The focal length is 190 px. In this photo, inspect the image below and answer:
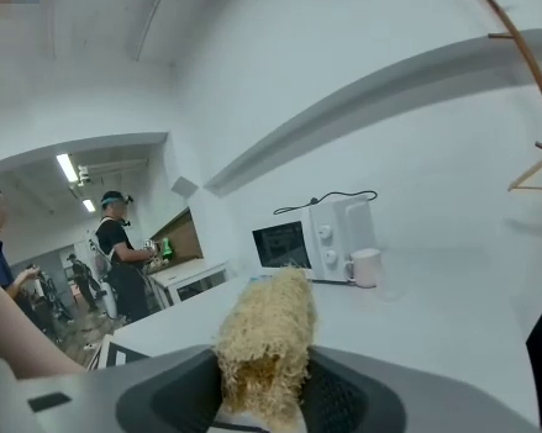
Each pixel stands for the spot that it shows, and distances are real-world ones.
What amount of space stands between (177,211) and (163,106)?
4.830 feet

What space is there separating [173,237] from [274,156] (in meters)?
2.745

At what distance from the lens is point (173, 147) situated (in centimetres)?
166.4

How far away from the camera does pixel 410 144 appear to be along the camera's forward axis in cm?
71.2

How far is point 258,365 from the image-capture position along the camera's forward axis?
76 mm

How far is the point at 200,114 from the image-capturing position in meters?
1.563

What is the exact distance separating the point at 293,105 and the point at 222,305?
1011 mm

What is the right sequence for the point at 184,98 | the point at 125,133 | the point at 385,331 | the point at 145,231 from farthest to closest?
the point at 145,231 → the point at 184,98 → the point at 125,133 → the point at 385,331

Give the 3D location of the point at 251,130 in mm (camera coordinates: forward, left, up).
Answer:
(1185, 121, 564)

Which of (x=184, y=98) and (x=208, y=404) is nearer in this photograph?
(x=208, y=404)

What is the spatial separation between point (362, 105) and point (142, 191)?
4707 millimetres

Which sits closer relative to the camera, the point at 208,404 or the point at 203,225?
the point at 208,404

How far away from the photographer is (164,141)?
1797 mm

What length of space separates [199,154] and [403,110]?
1583 millimetres

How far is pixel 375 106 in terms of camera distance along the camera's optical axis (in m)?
0.787

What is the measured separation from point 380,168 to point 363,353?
82.0cm

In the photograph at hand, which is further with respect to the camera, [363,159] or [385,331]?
[363,159]

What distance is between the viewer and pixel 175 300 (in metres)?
1.155

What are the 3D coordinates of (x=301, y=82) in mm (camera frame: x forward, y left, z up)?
(882, -163, 693)

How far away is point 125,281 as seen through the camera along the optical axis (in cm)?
131.4

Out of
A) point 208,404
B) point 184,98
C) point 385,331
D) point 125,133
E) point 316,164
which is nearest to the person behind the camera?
point 208,404

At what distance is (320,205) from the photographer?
1.767 feet

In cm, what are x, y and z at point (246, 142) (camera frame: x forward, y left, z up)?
(123.2, 15.9, 50.0)
